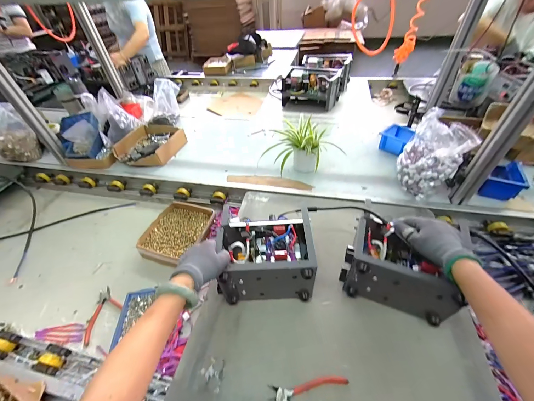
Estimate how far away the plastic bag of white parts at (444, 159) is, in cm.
73.9
